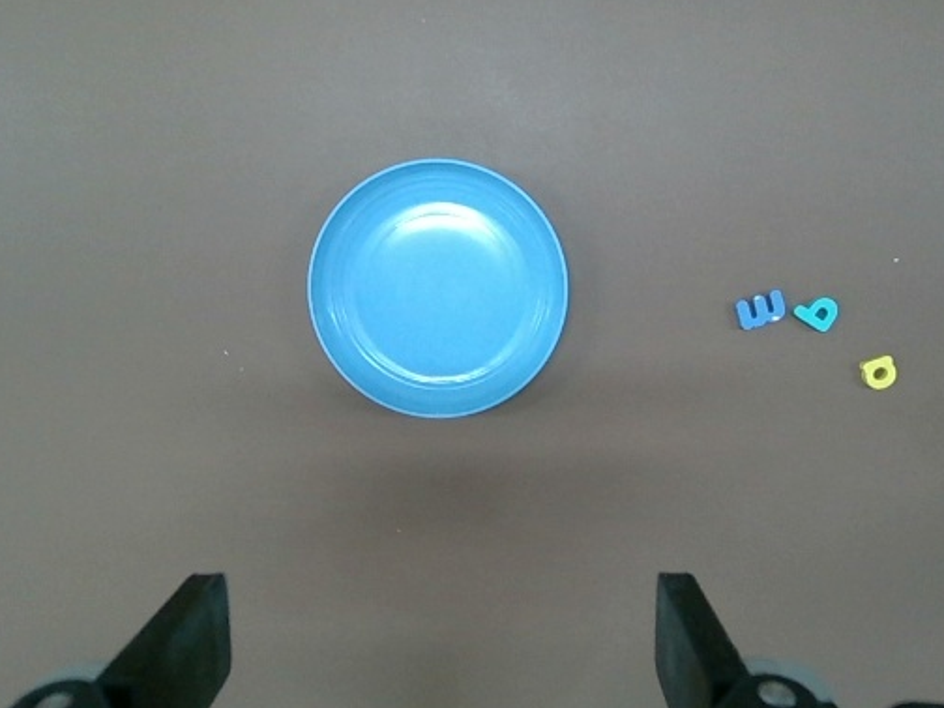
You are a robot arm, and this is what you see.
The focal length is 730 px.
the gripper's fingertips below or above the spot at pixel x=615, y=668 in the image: above
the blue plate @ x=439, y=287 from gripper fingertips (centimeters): 41.1
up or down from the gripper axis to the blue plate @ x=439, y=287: up
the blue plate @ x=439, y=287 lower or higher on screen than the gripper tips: higher
